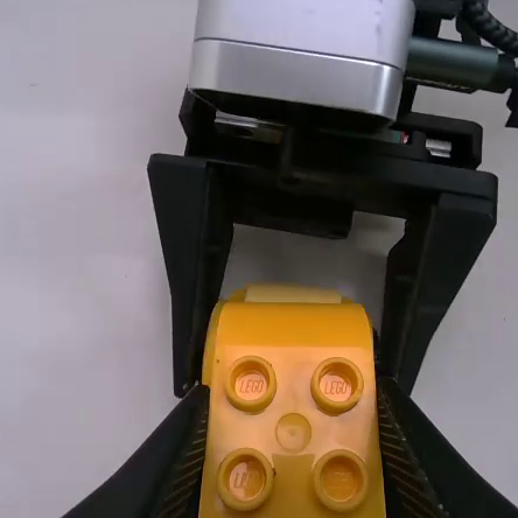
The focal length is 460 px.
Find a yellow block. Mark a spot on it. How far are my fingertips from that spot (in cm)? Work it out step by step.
Where the fingertips would meet: at (293, 407), depth ≈ 9.5 cm
Yellow block: at (293, 447), depth ≈ 8.0 cm
Forward = object depth − fingertip depth = 8.0 − 9.5 = -1.5 cm
Right of the fingertips ≈ 0.0 cm
Down from the fingertips ≈ 0.2 cm
Straight-line distance = √(forward² + right² + down²) = √((-1.5)² + 0.0² + 0.2²) = 1.5 cm
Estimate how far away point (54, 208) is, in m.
0.218
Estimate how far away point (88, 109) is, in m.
0.263
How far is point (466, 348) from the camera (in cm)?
18.1
